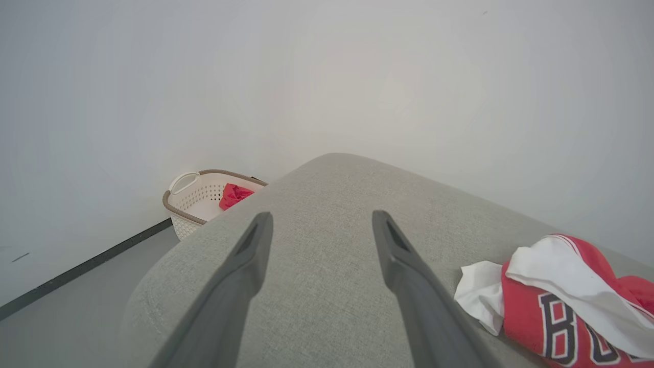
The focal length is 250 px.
Prompt: depth of the surface at (106,253)
Give it in m.
Response: 0.604 meters.

Prompt: What's the depth to the surface at (297,354) (m)?
Response: 0.209 meters.

Prompt: Quick one: the surface at (368,250) nearer the lens than the surface at (274,352)?
Response: No.

Prompt: Check whether the distance from the camera to the surface at (95,224) is below 1 meter.
Response: Yes.

Prompt: Which is closer: the surface at (341,352), the surface at (71,176)?
Response: The surface at (341,352).

Prompt: Give an estimate of the distance between the surface at (274,352) and the surface at (341,352). Give it in m.
Response: 0.056 meters.

